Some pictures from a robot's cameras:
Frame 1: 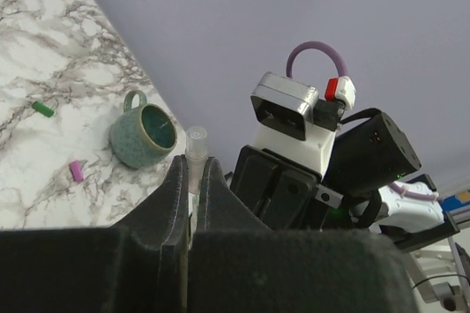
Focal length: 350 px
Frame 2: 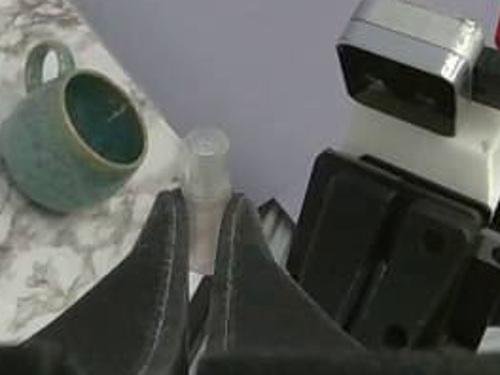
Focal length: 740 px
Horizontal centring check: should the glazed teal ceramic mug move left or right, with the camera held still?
right
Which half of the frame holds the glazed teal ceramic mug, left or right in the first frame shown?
left
